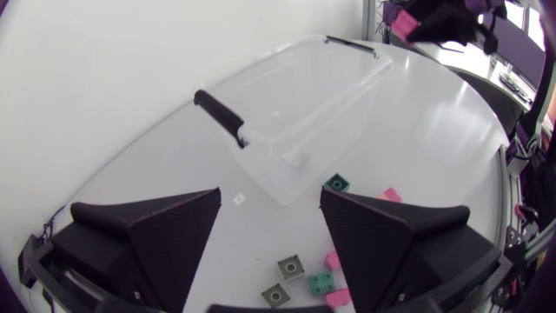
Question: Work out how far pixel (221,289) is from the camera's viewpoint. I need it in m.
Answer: Approximately 0.22 m.

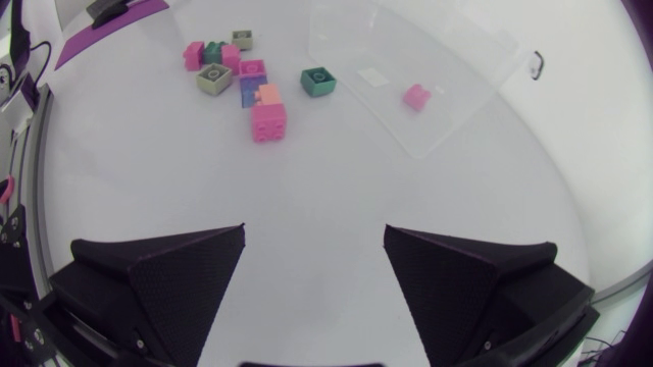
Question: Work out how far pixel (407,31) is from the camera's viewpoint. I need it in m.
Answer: Approximately 0.31 m.

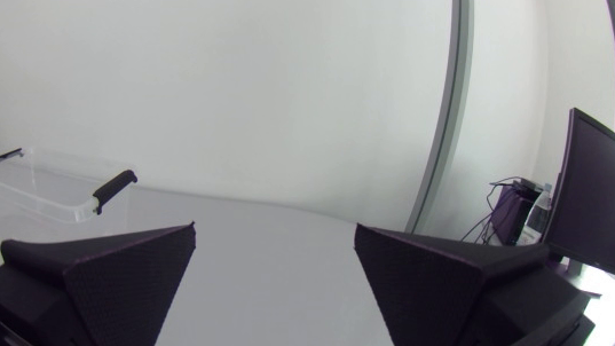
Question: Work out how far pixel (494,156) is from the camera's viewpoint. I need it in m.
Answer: Approximately 1.09 m.

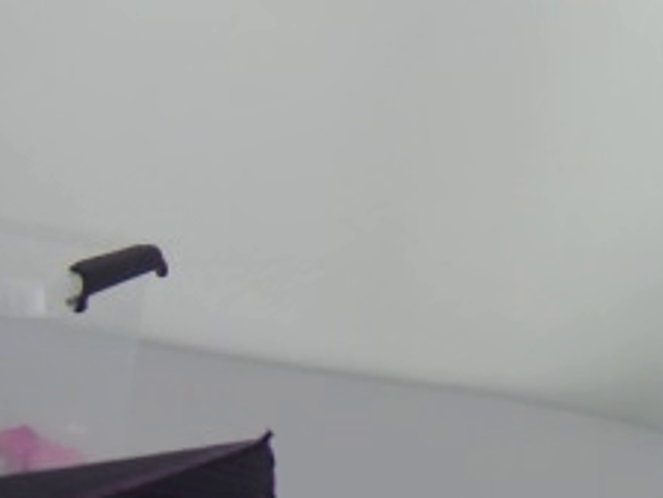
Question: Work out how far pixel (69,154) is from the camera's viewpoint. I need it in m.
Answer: Approximately 0.80 m.

